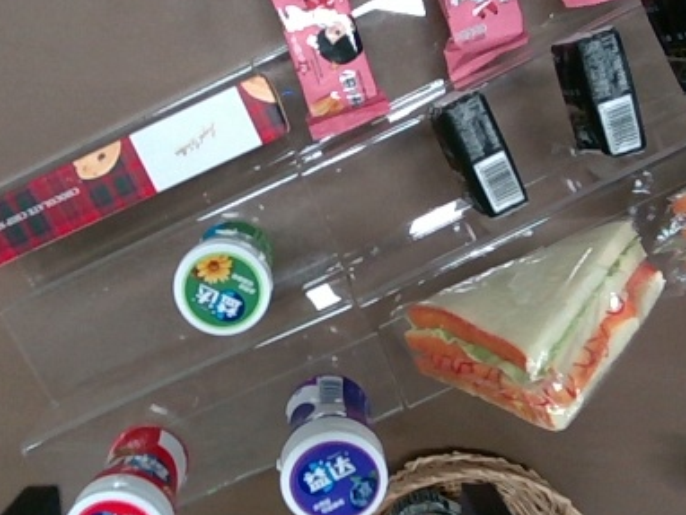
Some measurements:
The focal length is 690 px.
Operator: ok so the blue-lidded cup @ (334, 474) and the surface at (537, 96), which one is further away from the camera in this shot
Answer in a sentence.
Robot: Of the blue-lidded cup @ (334, 474) and the surface at (537, 96), the more distant from the viewpoint is the surface at (537, 96).
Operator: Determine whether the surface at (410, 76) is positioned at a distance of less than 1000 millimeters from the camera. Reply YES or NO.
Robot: YES
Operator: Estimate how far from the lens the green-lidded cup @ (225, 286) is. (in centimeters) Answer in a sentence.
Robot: The camera is separated from the green-lidded cup @ (225, 286) by 38.6 centimeters.
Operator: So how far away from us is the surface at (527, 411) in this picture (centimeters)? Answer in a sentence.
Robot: The camera is separated from the surface at (527, 411) by 33.7 centimeters.
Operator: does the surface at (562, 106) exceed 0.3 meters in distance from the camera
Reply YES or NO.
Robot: YES
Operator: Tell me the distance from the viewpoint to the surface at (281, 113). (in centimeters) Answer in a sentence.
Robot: Seen from the camera, the surface at (281, 113) lies at a depth of 42.5 centimeters.
